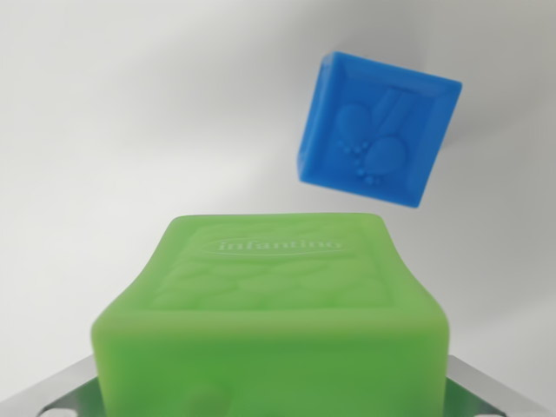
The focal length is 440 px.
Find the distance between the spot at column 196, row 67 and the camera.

roughly 0.227 m

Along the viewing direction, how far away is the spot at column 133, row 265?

roughly 0.258 m

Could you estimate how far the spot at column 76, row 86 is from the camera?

roughly 0.230 m

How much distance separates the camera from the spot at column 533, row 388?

roughly 0.279 m

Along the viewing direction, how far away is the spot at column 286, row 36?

roughly 0.222 m

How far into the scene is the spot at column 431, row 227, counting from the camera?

roughly 0.250 m

